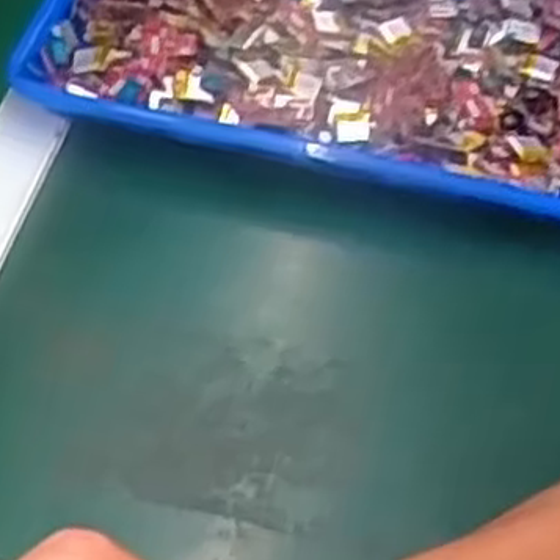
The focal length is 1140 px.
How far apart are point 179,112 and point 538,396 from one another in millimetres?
232

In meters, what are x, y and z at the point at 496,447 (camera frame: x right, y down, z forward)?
(0.095, 0.075, 0.519)

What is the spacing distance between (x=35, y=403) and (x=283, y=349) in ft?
0.385

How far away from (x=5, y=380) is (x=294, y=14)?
0.304 metres

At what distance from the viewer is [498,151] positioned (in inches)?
24.46

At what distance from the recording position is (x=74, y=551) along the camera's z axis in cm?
34.1

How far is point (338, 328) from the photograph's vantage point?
0.547 meters

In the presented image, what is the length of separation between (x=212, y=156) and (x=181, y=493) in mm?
208

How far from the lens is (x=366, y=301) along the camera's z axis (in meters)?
0.566

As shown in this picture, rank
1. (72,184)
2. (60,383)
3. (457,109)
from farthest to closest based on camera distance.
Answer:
(457,109) > (72,184) > (60,383)

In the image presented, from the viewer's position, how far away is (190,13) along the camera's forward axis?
656 mm

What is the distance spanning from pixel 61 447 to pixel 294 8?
0.327 metres

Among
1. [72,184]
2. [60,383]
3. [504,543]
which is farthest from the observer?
[72,184]

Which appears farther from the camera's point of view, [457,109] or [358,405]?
[457,109]

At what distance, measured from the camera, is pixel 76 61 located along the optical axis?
637 mm

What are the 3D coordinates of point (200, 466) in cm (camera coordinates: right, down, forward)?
(-3.4, 8.0, 48.7)

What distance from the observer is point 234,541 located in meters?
0.461

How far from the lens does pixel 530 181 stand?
61.2cm

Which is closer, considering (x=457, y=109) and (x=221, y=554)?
(x=221, y=554)

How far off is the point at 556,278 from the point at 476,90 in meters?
0.120

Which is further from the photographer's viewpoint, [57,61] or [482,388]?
[57,61]

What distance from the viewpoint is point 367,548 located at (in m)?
0.468

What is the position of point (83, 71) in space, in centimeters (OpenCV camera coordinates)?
(-10.8, -11.4, 62.8)
